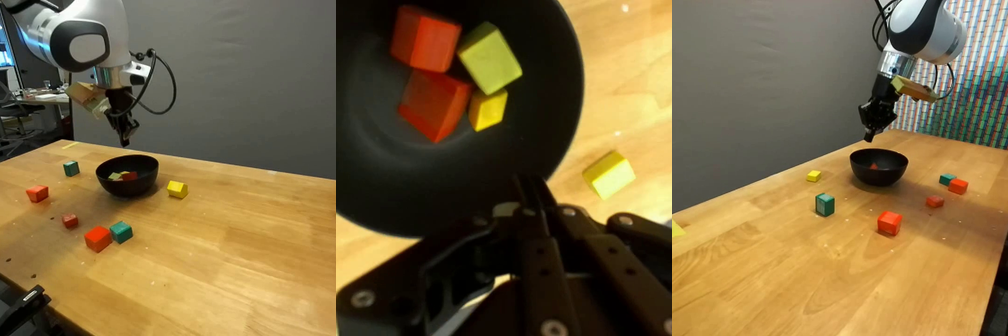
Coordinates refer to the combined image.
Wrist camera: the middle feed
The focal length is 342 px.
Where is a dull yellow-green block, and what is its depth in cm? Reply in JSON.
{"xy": [494, 60], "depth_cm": 21.3}
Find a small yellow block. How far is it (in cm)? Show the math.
Location: (488, 110)
Opposite edges: (469, 112), (504, 108)
Size in the image = √((504 − 469)² + (112 − 108)²) = 35 px
Actual size ≈ 2.6 cm
Distance from the camera = focal length × actual size / size in the image = 342 × 2.6 / 35 = 25.4 cm
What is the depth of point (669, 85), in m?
0.301
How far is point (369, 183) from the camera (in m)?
0.231
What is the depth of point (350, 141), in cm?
23.2
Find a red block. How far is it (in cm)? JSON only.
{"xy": [432, 41], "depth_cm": 19.6}
